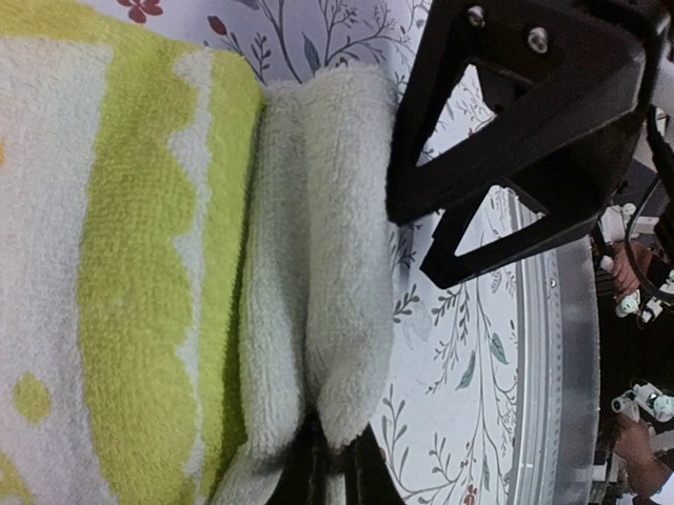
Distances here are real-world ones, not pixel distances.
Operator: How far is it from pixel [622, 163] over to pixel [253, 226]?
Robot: 120 millimeters or so.
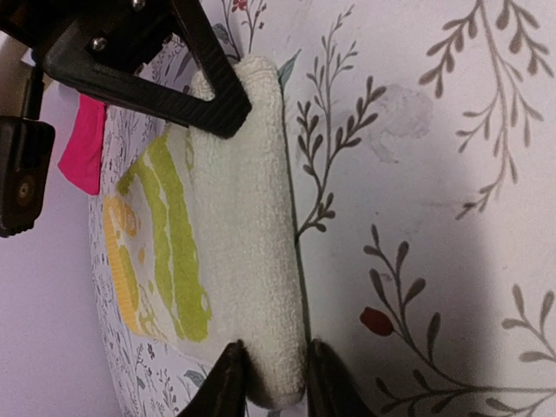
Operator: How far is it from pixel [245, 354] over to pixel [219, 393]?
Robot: 33 millimeters or so.
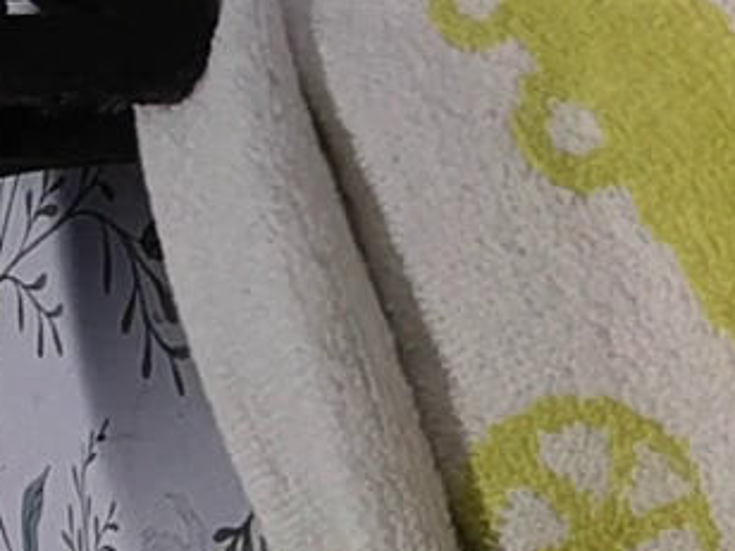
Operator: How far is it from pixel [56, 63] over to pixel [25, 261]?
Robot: 86 millimeters or so.
